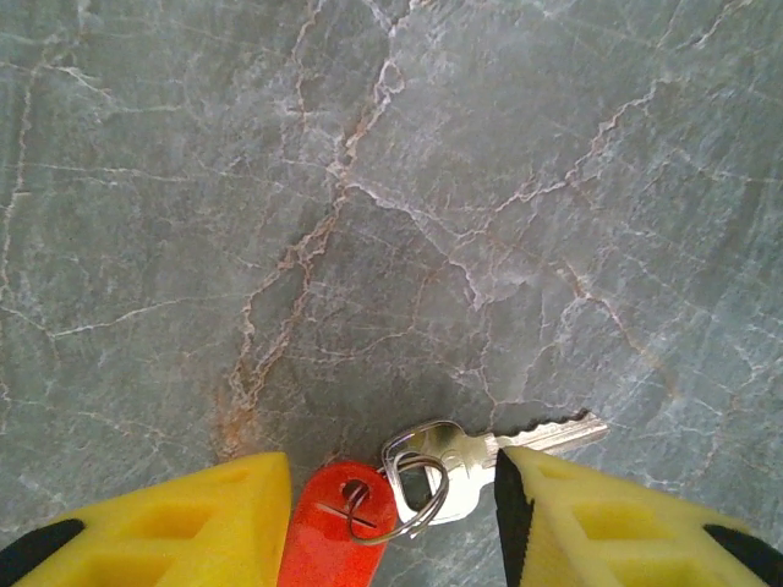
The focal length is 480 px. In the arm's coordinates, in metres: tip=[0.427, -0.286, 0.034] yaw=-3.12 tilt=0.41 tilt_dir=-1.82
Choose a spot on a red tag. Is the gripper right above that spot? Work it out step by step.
Red tag: at (333, 538)
Spot straight below the gripper: (384, 443)
Error right in the image: about -0.012 m
Error up in the image: about -0.021 m
Image right, in the arm's axes = (cos(yaw), sin(yaw)) = (cos(-3.12), sin(-3.12)) = (-1.000, -0.022)
Image up, in the arm's axes = (-sin(yaw), cos(yaw)) = (0.022, -1.000)
Move = error right * image right + error up * image up = -0.012 * (-1.000, -0.022) + (-0.021) * (0.022, -1.000) = (0.012, 0.021) m
Goal = tip + move = (0.427, -0.286) + (0.012, 0.021) = (0.439, -0.265) m
Distance to move = sqrt(0.012^2 + 0.021^2) = 0.024 m
Lined up (within 0.02 m)? 0.024 >= 0.02, so no
